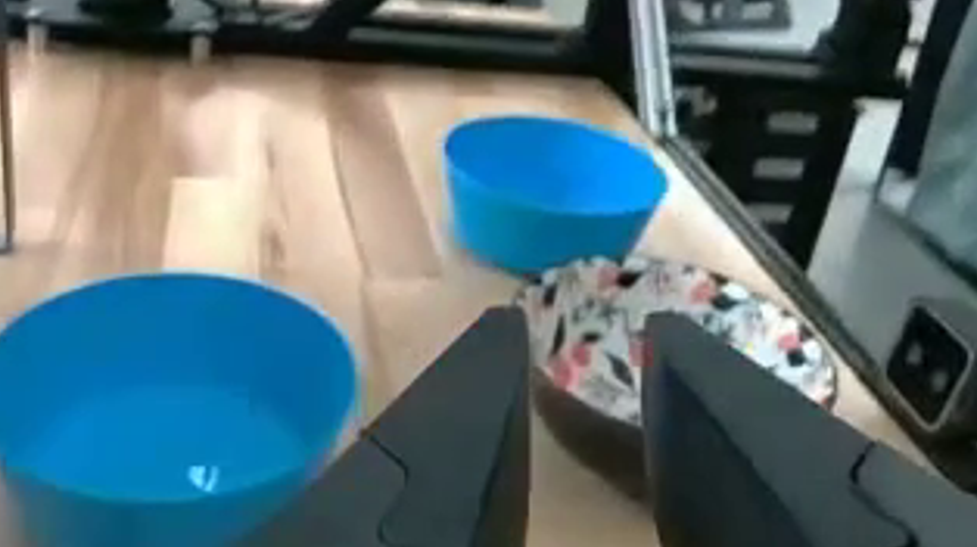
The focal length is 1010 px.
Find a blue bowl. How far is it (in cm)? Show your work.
Position in the image: (561, 216)
Edges: (449, 194), (664, 194)
Size in the image = 664 − 449 = 215 px
True size ≈ 11.4 cm
Distance = focal length × true size ÷ size in the image = 1010 × 11.4 ÷ 215 = 53.6 cm
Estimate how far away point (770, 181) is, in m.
0.90
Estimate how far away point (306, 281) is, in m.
0.49
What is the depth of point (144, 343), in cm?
38.4
